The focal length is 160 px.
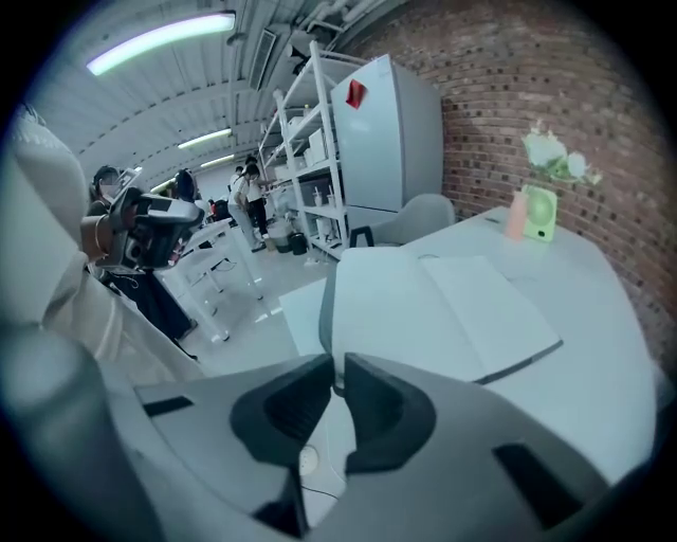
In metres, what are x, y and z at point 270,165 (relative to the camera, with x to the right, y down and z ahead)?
(-1.347, -2.097, 2.651)

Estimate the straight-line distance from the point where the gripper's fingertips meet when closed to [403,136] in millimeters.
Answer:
947

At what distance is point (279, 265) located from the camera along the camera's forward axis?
2.092m

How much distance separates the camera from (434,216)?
64.6cm

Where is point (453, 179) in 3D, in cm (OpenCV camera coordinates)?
(84.8, -69.4, 94.2)

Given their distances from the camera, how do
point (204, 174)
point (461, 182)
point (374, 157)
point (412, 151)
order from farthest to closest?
point (204, 174) > point (461, 182) > point (374, 157) > point (412, 151)

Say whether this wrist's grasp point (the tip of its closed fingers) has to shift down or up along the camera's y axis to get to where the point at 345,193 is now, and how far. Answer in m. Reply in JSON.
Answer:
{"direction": "up", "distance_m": 0.663}

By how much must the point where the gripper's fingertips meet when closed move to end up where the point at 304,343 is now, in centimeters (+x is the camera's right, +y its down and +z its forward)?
(-3.5, 3.2, 7.5)

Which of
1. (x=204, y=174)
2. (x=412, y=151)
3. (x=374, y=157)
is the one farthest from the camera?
(x=204, y=174)

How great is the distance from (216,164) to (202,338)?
5739 millimetres

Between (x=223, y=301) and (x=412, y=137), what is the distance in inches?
87.81

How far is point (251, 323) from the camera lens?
1288 mm

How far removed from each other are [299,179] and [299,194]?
0.237 meters

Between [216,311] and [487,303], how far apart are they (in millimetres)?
2067

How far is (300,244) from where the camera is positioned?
223.6 centimetres

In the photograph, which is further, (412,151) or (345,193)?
(345,193)

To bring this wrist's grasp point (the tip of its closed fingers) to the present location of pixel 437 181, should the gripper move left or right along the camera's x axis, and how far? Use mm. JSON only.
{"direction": "right", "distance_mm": 695}

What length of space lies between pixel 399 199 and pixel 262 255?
2.289m

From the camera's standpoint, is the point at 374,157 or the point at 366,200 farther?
the point at 366,200

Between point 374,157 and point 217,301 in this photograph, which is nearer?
point 374,157

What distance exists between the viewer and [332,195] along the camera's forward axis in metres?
1.497

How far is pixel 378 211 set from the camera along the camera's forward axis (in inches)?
37.61

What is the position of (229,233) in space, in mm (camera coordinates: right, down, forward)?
(-879, -315, 1114)

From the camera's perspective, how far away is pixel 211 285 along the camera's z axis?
196.8cm

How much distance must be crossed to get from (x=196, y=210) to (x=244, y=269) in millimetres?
1353

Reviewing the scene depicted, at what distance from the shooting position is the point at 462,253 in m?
0.298

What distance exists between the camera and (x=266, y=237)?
247.7 centimetres
